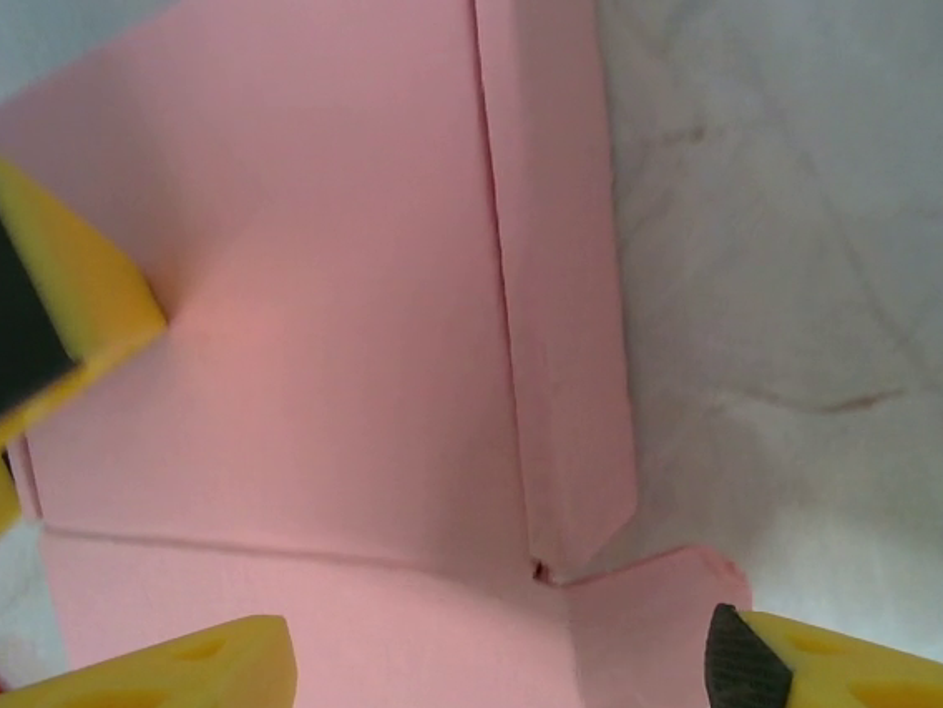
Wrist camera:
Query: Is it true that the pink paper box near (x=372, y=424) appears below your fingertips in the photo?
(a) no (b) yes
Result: a
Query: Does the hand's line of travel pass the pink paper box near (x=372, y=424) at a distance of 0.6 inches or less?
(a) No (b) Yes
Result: a
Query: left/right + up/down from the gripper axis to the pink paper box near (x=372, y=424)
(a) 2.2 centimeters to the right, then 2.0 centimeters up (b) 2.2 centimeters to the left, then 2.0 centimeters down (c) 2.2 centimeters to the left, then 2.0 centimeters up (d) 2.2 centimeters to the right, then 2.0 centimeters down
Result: c
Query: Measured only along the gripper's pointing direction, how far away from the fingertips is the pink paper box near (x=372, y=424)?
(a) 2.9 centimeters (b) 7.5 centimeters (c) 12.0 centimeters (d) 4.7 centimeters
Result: a
